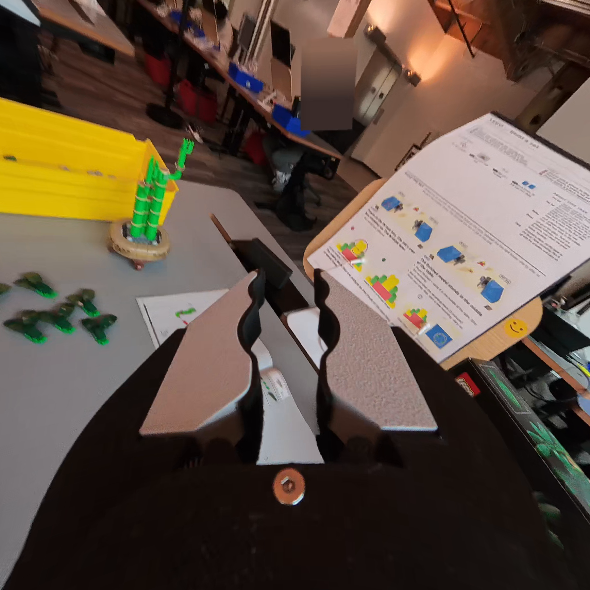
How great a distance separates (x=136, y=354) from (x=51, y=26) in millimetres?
1605

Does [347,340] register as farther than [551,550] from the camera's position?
Yes

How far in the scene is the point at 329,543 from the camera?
0.04m

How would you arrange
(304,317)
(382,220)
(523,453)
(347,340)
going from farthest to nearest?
(304,317)
(382,220)
(523,453)
(347,340)

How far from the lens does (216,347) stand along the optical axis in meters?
0.09

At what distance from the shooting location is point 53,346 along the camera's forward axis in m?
0.35

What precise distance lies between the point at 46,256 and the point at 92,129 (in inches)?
13.03

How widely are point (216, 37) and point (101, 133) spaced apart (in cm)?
317.9

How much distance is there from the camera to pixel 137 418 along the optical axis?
0.07m

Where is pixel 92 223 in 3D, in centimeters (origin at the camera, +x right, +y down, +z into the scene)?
(-39.1, -13.6, 52.7)

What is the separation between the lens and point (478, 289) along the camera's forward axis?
39.7 cm

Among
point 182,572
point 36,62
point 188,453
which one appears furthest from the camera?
point 36,62

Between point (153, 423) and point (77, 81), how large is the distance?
12.553ft

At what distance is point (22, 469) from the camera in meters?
0.27

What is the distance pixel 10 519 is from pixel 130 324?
0.24 m

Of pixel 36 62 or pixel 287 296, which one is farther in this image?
pixel 36 62

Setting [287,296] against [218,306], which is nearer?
[218,306]

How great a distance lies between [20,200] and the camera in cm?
44.4

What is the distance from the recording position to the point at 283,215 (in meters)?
2.59

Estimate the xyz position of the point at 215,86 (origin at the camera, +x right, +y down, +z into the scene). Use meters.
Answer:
(-1.126, -2.948, 3.876)

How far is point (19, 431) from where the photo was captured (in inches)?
11.15

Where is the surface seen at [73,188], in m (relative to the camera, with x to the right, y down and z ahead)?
(-0.380, -0.182, 0.468)

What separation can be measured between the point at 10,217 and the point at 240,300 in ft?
1.89
